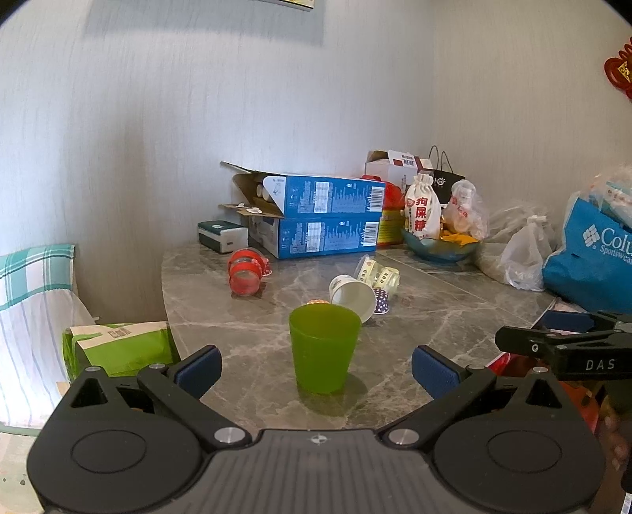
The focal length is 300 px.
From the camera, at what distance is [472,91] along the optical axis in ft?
3.04

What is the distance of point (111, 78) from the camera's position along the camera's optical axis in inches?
20.14

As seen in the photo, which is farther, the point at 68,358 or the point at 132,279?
the point at 132,279

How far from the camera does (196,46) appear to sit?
1.952ft

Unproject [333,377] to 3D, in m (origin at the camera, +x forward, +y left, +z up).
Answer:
(0.298, -0.018, -0.101)

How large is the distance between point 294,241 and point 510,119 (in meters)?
0.97

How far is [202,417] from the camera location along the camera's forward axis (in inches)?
2.54

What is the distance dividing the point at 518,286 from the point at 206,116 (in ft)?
3.17

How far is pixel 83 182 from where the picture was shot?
58.7cm

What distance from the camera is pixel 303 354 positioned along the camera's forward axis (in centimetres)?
28.5

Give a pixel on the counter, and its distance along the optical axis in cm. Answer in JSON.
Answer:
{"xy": [390, 361], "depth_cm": 36.9}

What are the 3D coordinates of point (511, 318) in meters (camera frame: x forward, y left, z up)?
(0.492, -0.389, -0.075)

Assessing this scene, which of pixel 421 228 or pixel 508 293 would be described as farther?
pixel 421 228

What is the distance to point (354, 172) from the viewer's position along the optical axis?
1040 mm

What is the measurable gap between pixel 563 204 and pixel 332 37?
39.62 inches

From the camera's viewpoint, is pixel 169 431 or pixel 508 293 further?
pixel 508 293

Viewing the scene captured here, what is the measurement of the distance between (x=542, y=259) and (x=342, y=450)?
2.793 ft

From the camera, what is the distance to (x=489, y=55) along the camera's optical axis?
2.590 ft
